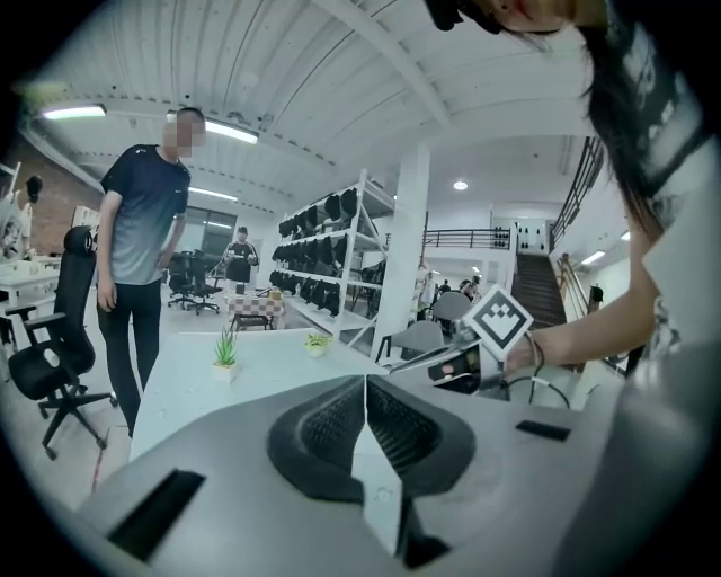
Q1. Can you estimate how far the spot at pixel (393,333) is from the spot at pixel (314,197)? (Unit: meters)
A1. 3.83

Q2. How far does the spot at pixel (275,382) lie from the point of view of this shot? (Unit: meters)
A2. 0.37

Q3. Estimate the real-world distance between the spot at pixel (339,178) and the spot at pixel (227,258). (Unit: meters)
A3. 2.52

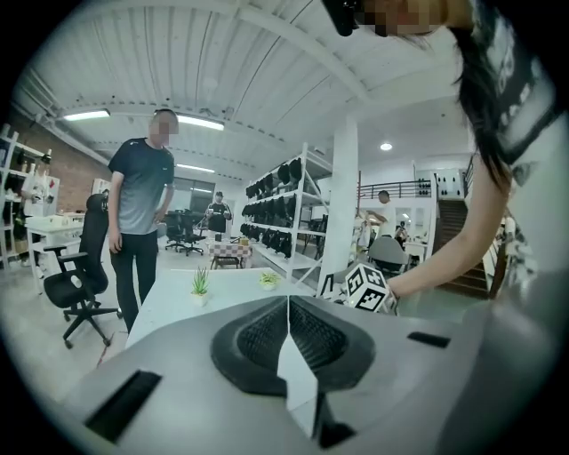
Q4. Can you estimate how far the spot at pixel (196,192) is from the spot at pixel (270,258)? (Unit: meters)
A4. 4.27

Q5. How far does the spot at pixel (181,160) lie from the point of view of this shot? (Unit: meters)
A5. 3.61

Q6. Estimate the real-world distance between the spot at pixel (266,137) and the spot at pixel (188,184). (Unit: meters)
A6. 3.51

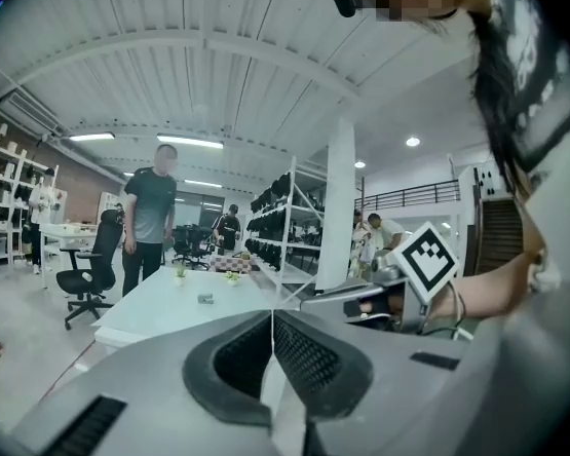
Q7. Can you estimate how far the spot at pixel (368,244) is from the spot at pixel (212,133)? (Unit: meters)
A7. 3.28

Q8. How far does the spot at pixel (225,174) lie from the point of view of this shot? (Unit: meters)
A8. 4.71

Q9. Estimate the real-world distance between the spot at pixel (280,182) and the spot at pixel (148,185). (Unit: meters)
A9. 1.33

